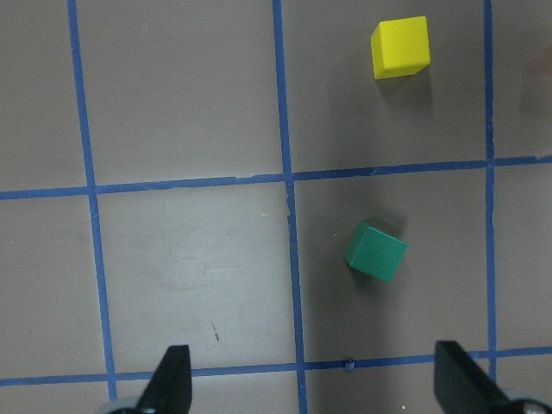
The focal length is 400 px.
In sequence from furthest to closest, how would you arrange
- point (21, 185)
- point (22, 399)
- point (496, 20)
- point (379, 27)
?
point (22, 399)
point (21, 185)
point (496, 20)
point (379, 27)

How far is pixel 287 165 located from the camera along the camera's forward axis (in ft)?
1.56

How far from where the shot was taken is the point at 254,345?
0.51 meters

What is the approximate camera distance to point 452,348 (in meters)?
0.13

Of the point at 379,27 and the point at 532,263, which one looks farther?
the point at 532,263

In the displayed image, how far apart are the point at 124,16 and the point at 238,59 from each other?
134 millimetres

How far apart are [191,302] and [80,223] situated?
164mm

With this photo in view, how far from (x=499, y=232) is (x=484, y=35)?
0.23 m

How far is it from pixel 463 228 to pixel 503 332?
0.15m

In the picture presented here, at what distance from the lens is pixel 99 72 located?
1.502ft

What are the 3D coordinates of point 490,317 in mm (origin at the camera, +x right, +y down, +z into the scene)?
(258, 139, 501)

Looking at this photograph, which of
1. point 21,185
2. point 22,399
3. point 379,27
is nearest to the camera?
point 379,27

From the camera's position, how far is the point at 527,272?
0.49 meters

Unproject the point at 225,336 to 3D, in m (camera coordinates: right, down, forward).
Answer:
(-0.072, 0.164, 0.506)

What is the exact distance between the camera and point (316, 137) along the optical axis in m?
0.47

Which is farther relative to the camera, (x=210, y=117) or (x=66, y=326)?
(x=66, y=326)

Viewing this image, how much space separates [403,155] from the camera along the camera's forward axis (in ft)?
1.55

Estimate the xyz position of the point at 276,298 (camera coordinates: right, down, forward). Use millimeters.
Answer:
(-8, 115, 498)

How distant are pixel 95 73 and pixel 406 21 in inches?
13.59

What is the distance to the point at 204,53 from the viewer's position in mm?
454

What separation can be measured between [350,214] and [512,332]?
0.26m

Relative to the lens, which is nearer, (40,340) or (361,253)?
(361,253)

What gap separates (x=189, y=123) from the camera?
1.532ft
